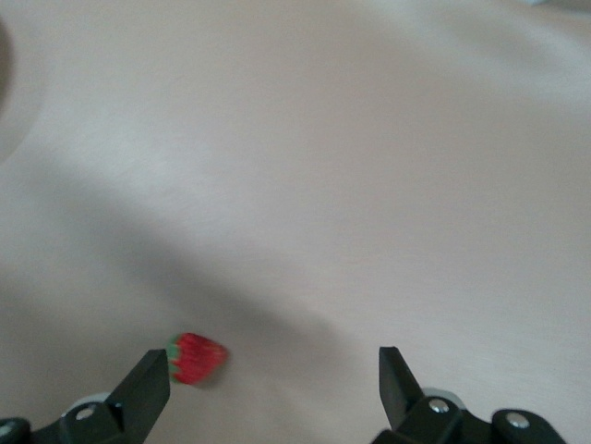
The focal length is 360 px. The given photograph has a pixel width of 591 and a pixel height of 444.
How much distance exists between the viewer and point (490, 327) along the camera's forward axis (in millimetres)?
232

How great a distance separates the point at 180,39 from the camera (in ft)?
1.001

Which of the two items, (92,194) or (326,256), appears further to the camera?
(92,194)

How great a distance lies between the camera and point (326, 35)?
0.962ft

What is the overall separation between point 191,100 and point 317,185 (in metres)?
0.127

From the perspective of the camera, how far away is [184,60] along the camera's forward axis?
11.79 inches

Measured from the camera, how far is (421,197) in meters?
0.256

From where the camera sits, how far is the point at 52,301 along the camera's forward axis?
259 millimetres

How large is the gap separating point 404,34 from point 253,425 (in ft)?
1.019

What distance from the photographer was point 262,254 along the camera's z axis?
0.836 ft

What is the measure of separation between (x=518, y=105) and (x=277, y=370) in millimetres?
259

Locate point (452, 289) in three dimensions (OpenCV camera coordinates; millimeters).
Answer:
(105, 44, 240)

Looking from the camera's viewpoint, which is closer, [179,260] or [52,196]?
[179,260]

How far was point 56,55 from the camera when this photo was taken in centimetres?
31.2

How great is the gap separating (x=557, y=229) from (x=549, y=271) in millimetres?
30

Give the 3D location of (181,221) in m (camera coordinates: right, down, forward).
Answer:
(-0.087, -0.001, 0.266)

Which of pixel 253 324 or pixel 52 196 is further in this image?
pixel 52 196

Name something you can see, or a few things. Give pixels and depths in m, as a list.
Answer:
- berry (196, 358): 0.234 m
